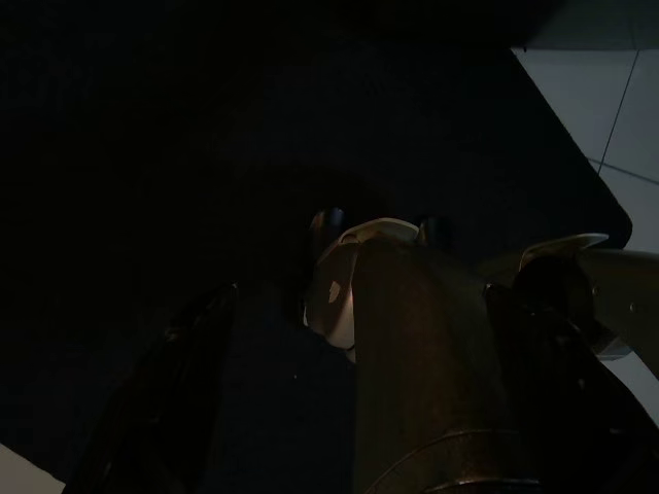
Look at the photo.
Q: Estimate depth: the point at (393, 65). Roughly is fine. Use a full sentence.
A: The camera sees the point at (393, 65) at a depth of 64 cm.
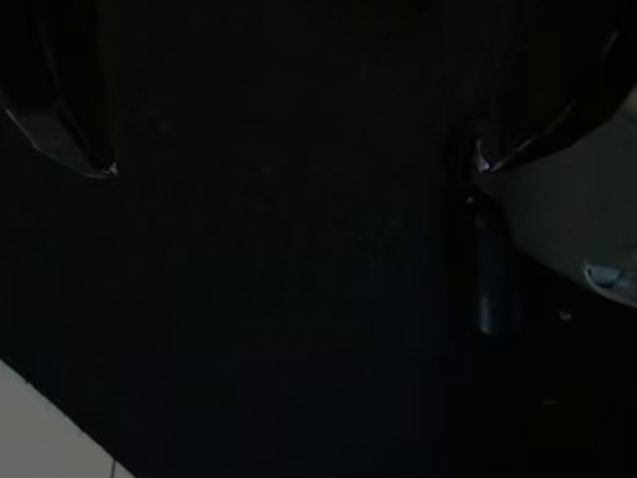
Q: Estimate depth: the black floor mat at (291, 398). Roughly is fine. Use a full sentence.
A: The camera sees the black floor mat at (291, 398) at a depth of 61 cm.
